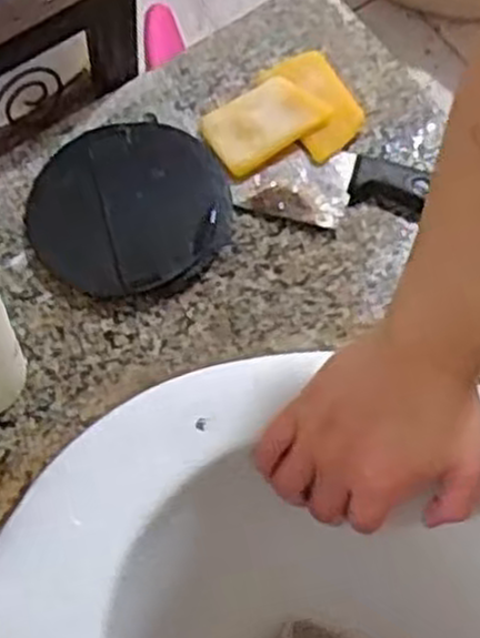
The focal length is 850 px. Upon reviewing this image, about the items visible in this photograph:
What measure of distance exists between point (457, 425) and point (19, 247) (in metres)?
0.289

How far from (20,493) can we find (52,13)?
27.9cm

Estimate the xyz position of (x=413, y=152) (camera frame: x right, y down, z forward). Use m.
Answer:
(0.111, -0.107, 0.573)

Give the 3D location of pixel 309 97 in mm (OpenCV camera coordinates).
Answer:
(43, -142, 567)

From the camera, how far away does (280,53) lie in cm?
60.4

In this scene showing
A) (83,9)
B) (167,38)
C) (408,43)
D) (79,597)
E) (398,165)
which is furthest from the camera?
(408,43)

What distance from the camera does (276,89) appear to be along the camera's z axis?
0.569m

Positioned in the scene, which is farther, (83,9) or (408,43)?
(408,43)

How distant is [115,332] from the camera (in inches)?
20.54

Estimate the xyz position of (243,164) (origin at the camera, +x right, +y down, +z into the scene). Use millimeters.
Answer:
(1, -98, 560)

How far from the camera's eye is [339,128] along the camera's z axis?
567 mm

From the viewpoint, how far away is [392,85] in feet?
1.965

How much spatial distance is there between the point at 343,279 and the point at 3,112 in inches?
9.94

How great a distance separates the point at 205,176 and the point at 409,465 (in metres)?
0.223

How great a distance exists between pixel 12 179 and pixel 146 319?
13.4 centimetres

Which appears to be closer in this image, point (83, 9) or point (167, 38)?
point (83, 9)

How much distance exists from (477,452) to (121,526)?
0.200 m

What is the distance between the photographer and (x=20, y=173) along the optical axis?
56.1 centimetres

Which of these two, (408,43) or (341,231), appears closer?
(341,231)

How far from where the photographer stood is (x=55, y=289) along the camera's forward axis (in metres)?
0.530

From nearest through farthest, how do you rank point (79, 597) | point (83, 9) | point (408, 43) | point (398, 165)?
point (79, 597) < point (83, 9) < point (398, 165) < point (408, 43)

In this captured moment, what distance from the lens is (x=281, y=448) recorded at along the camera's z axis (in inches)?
18.94

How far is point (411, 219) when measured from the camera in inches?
22.09
